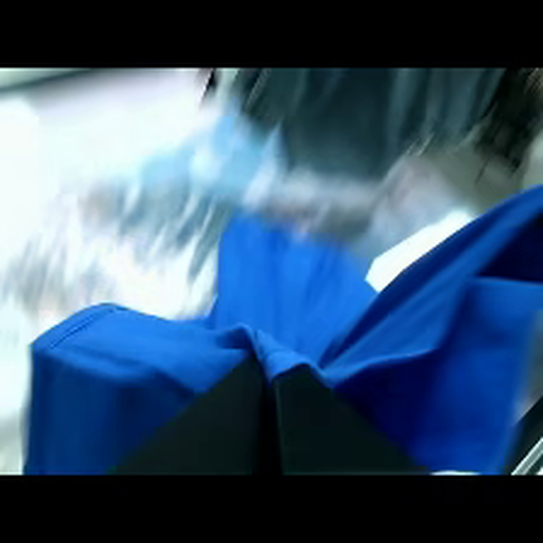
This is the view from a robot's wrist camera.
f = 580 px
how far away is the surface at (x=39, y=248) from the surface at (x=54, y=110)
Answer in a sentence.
I'd say 12.1 inches.

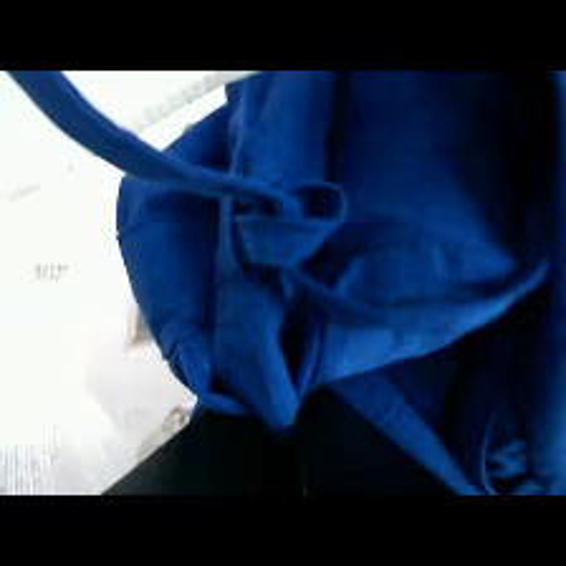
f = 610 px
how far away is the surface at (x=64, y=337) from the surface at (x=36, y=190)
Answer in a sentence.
I'd say 1.6 inches.

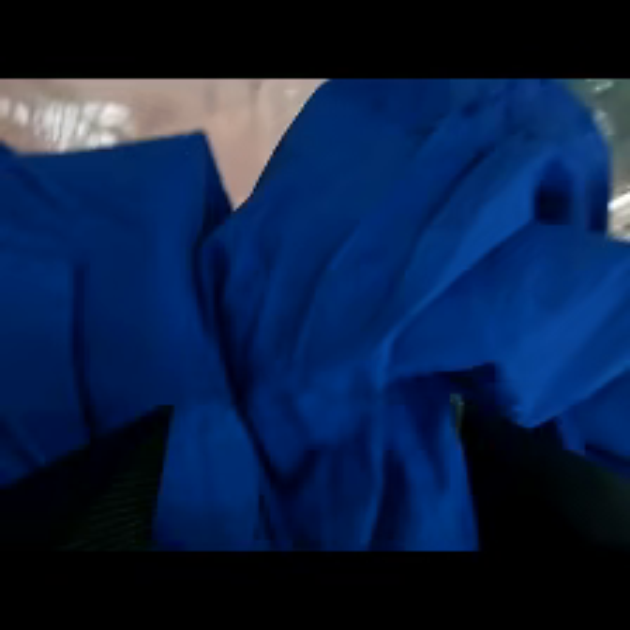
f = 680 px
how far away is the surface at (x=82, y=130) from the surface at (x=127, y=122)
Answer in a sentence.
I'd say 0.9 inches.

